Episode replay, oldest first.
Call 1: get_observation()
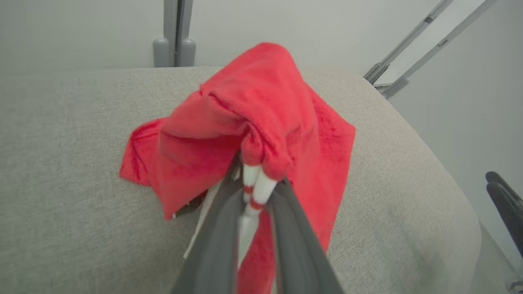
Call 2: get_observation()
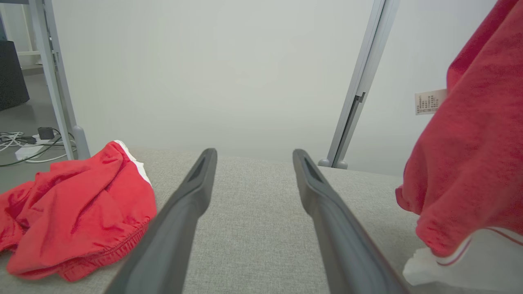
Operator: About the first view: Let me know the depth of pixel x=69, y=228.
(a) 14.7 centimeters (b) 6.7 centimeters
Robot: a
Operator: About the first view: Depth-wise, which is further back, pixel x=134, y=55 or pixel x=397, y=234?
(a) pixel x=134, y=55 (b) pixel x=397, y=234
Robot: a
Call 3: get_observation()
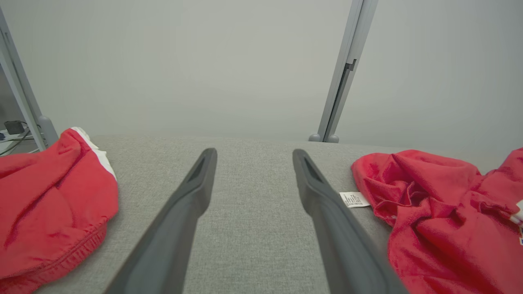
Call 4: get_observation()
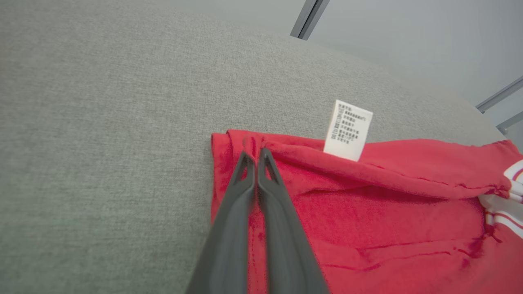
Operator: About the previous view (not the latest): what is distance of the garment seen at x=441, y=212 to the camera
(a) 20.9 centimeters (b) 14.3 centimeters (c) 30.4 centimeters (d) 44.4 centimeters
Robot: a
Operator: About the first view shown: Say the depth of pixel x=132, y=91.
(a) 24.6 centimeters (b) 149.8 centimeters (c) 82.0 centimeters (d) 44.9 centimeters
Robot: a
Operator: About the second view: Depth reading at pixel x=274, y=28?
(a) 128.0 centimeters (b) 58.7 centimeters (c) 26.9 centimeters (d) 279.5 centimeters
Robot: b
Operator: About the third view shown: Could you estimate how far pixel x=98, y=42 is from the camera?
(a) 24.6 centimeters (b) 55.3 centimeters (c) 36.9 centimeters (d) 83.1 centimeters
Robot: b
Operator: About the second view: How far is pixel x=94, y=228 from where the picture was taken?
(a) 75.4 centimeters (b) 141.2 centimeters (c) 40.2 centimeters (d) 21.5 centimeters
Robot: d
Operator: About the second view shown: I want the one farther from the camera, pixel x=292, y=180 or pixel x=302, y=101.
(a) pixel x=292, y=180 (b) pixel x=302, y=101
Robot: b
